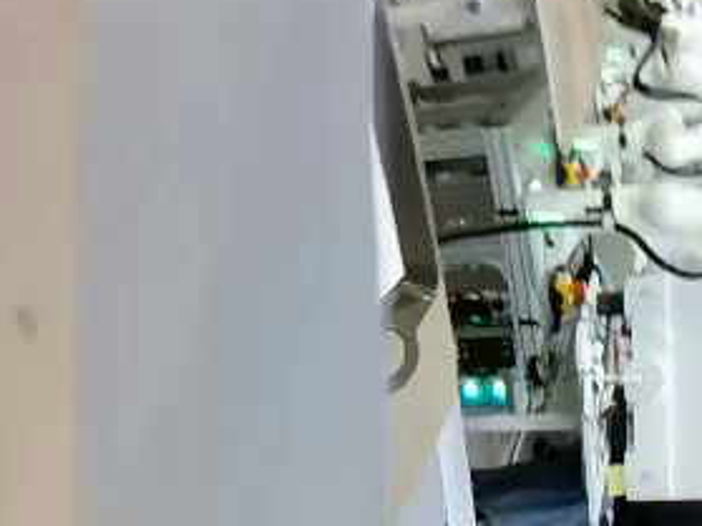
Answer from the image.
Query: How distant is point column 562, row 252 from point column 484, row 64?
1) 1.4 m
2) 2.0 m
Result: 2
Query: Point column 501, row 182 further away than point column 484, row 64?
1) No
2) Yes
Result: 1
Query: From where this photo was taken, how far away is point column 64, row 522, in metres?
Result: 0.4 m
Query: Point column 421, row 330: less than 0.51 m from camera?
1) Yes
2) No
Result: 2
